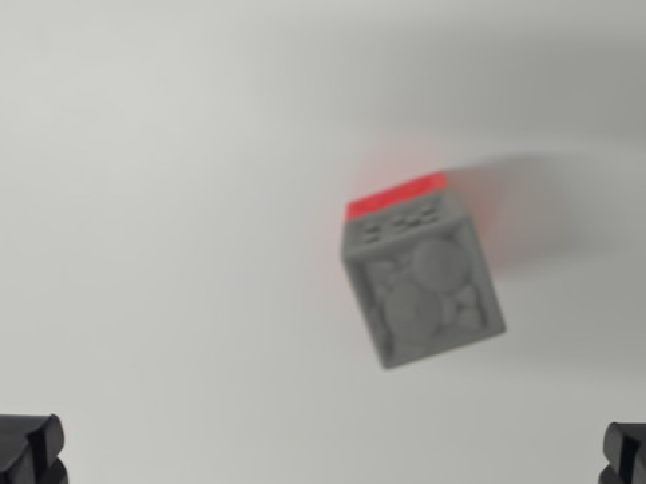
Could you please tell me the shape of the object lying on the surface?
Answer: Roughly a cube.
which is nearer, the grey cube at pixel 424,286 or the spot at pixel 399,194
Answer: The grey cube, by the look of it.
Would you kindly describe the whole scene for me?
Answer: A small grey block with raised patterns on its faces and a bright red strip along one edge rests on a plain, pale surface. Soft shadows fall to its right, and a faint red glow shows on the surface around it. Dark gripper tips are visible in the two bottom corners of the photo.
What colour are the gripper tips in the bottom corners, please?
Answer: Black or dark grey.
